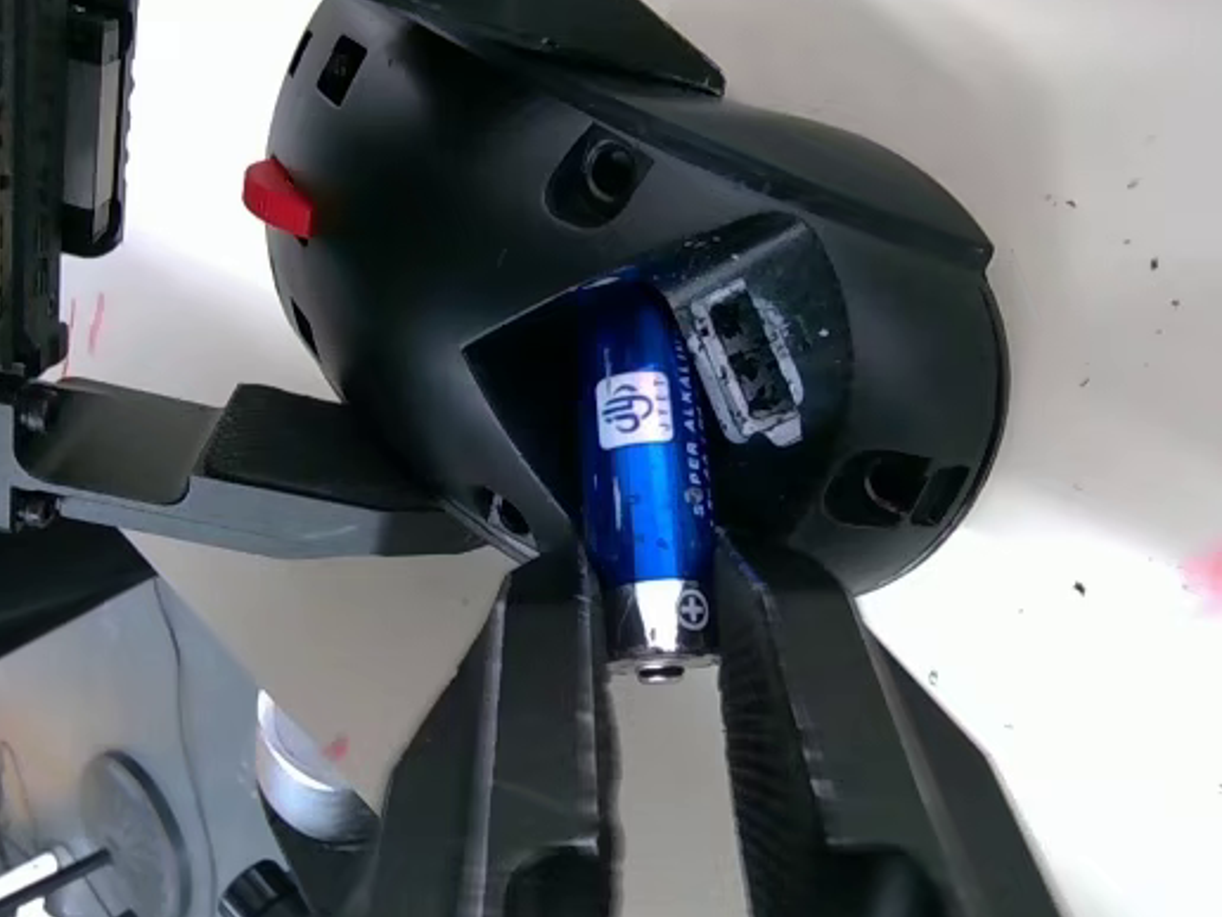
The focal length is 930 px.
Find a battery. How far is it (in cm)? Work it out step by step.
Position in the image: (642, 503)
Edges: (583, 480), (709, 473)
Size in the image = √((709 − 583)² + (480 − 473)²) = 126 px
Physical size ≈ 1.3 cm
Distance = focal length × physical size / size in the image = 930 × 1.3 / 126 = 9.6 cm
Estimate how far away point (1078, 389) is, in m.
0.098
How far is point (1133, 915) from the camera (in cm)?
10.8
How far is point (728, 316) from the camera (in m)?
0.094
